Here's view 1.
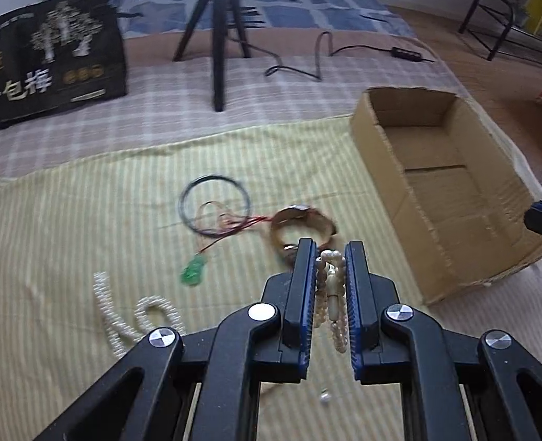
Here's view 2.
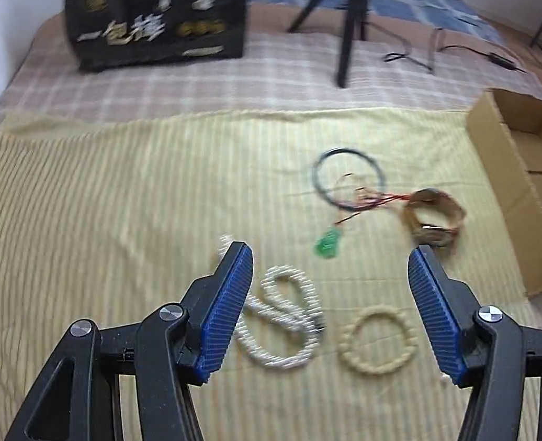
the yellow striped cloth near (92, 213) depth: 10.1 inches
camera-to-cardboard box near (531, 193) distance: 9.3 inches
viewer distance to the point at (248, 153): 11.9 inches
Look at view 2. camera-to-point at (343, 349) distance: 8.9 inches
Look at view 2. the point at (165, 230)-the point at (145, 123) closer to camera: the point at (165, 230)
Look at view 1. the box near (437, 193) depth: 14.0 inches
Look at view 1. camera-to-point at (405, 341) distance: 2.6 inches
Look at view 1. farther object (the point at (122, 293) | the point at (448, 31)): the point at (448, 31)
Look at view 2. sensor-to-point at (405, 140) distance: 12.9 inches
